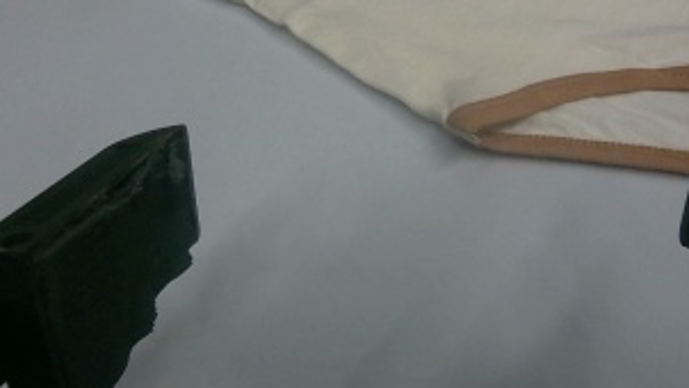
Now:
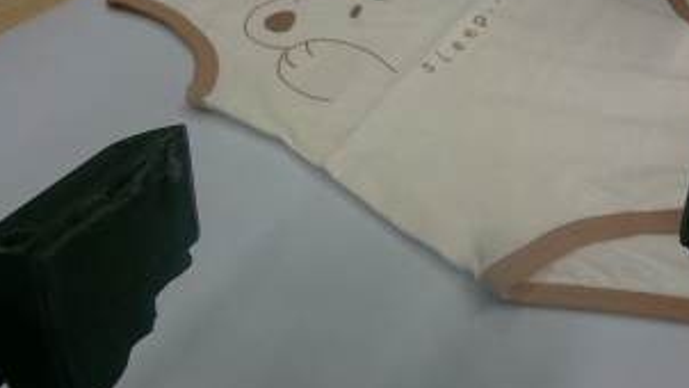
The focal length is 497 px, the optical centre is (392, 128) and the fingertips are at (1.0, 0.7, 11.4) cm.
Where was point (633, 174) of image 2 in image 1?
[638, 34]
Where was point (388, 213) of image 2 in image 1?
[351, 65]
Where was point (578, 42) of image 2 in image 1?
out of view
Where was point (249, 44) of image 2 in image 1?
out of view
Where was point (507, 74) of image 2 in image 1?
out of view
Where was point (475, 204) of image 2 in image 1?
[451, 57]
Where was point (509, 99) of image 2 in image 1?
out of view
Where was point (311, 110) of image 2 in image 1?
out of view
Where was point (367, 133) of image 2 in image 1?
out of view
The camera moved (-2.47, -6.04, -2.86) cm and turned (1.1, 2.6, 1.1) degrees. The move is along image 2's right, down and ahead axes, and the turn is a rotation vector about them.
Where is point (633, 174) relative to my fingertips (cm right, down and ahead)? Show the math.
In image 1: (638, 34)
Lens distortion: small
Without the rotation = (638, 34) rotated by (-1.1, -2.6, -1.1) degrees = (608, 41)
Shift in y = 41 − 174 = -133 px
Pixels from centre = 41 − 128 = -87 px
Depth = (focal length × move down − pixels from centre × move ahead) ÷ shift = (497 × (-6.04) − (-87) × (-2.86)) ÷ (-133) = (-3001.88 − 248.82) ÷ (-133) = -3250.7 ÷ (-133) = 24.4 cm
Right of the camera = (x − centre x) × depth ÷ focal length = (633 − 392) × 24.4 ÷ 497 = 11.8 cm
Down from the camera = (y − centre y) × depth ÷ focal length = (174 − 128) × 24.4 ÷ 497 = 2.3 cm
Offset = (right, down, depth) − fingertips = (11.8, 2.3, 24.4) − (1.0, 0.7, 11.4) = (10.8, 1.6, 13.0) cm
Would the fingertips close on that exact spot? no
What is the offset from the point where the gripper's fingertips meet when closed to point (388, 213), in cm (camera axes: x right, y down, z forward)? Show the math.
In image 1: (351, 65)
Lens distortion: small
Without the rotation = (351, 65) rotated by (-1.1, -2.6, -1.1) degrees = (327, 75)
Shift in y = 75 − 213 = -138 px
Pixels from centre = 75 − 128 = -53 px
Depth = (focal length × move down − pixels from centre × move ahead) ÷ shift = (497 × (-6.04) − (-53) × (-2.86)) ÷ (-138) = (-3001.88 − 151.58) ÷ (-138) = -3153.46 ÷ (-138) = 22.9 cm
Right of the camera = (x − centre x) × depth ÷ focal length = (388 − 392) × 22.9 ÷ 497 = -0.2 cm
Down from the camera = (y − centre y) × depth ÷ focal length = (213 − 128) × 22.9 ÷ 497 = 3.9 cm
Offset = (right, down, depth) − fingertips = (-0.2, 3.9, 22.9) − (1.0, 0.7, 11.4) = (-1.2, 3.2, 11.5) cm
Would the fingertips close on that exact spot? no
